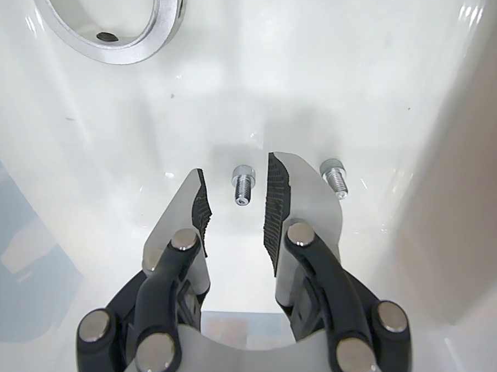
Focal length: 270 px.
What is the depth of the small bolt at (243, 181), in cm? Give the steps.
Real span ≈ 2.3 cm
Endpoints: (243, 164), (243, 206)
Span in pixels = 206 - 164 = 42 px
Distance = focal length × real span / span in pixels = 270 × 2.3 / 42 = 14.8 cm
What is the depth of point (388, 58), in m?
0.106
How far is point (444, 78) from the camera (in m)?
0.110
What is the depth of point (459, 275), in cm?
11.4
